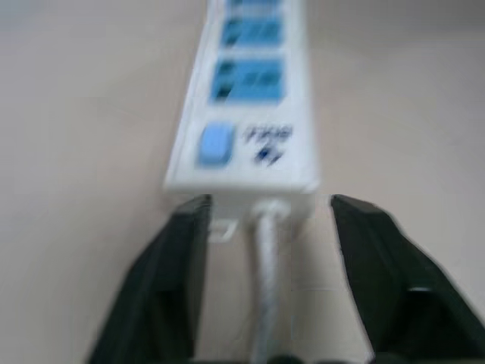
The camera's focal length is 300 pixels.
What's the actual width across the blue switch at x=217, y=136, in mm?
14mm
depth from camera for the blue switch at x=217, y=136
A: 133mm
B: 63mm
A
